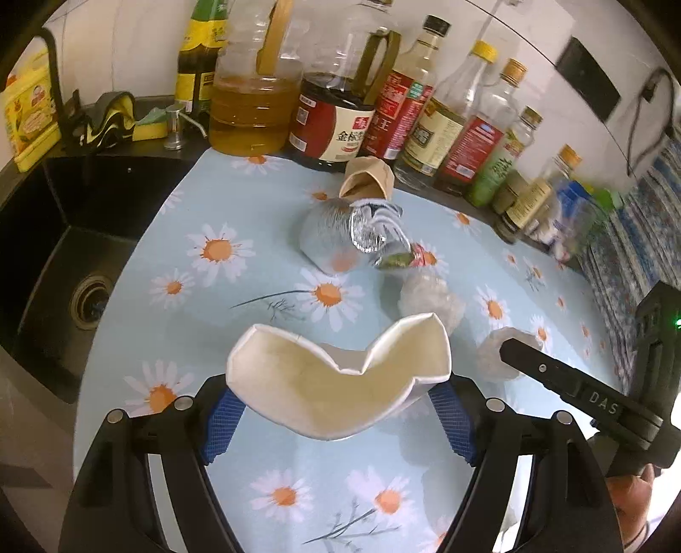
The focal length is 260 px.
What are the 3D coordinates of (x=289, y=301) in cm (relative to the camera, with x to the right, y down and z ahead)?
(-4.2, 1.4, 20.8)

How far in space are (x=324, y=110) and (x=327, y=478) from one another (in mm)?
343

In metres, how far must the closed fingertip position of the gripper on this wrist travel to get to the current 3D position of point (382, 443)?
0.094

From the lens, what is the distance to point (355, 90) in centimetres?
24.1

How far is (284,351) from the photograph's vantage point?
0.091 metres

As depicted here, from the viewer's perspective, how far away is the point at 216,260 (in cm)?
20.7

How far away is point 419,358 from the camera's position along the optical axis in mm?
95

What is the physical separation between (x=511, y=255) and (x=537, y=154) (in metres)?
0.186

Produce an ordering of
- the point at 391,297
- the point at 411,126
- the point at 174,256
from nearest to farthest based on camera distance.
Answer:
1. the point at 174,256
2. the point at 391,297
3. the point at 411,126

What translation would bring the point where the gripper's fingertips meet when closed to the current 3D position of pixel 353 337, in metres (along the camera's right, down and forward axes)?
(0.010, 0.008, 0.076)

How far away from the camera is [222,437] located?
0.249ft

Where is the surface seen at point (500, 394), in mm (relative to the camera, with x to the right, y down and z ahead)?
(162, 112, 216)

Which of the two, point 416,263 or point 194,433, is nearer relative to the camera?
point 194,433

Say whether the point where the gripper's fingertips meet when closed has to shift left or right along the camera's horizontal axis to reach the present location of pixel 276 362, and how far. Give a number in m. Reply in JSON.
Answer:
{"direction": "left", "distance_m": 0.023}

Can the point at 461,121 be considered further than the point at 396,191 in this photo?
No

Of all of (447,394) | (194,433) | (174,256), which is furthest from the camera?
(174,256)

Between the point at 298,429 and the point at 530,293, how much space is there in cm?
38.8

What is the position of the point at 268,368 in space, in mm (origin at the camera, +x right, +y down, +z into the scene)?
(-27, 30, 90)

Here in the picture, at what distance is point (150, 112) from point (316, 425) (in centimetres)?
47.6

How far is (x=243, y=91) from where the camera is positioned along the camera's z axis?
0.736ft

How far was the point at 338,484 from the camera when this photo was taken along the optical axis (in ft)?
0.464

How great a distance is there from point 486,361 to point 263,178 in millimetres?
295

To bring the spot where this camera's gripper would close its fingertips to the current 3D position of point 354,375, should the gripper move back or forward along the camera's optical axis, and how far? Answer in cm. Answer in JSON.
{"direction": "back", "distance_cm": 4.0}

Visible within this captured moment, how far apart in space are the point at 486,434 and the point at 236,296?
18.8 centimetres

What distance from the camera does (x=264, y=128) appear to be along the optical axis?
277mm

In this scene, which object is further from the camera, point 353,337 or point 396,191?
point 396,191

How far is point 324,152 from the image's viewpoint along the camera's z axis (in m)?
0.294
